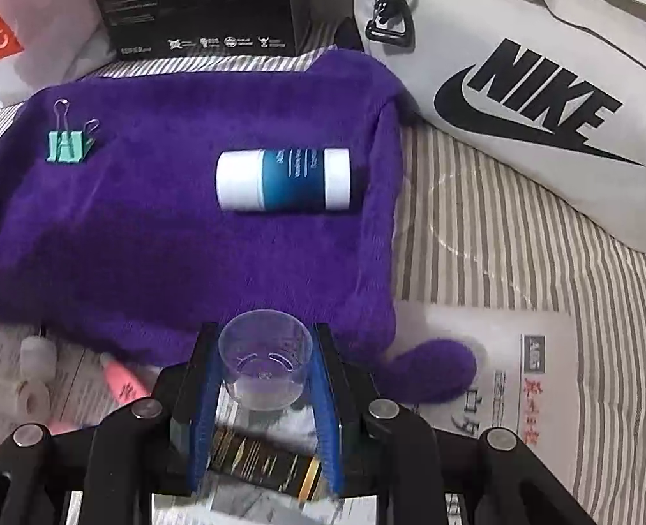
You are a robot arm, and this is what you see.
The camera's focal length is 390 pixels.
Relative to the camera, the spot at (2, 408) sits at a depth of 17.1 centimeters.
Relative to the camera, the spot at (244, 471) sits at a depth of 15.7 centimeters.
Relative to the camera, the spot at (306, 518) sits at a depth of 15.3 centimeters.
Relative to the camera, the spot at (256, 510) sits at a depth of 15.5 centimeters.
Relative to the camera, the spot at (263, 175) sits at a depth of 21.2 centimeters.
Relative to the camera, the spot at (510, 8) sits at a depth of 17.7 centimeters.
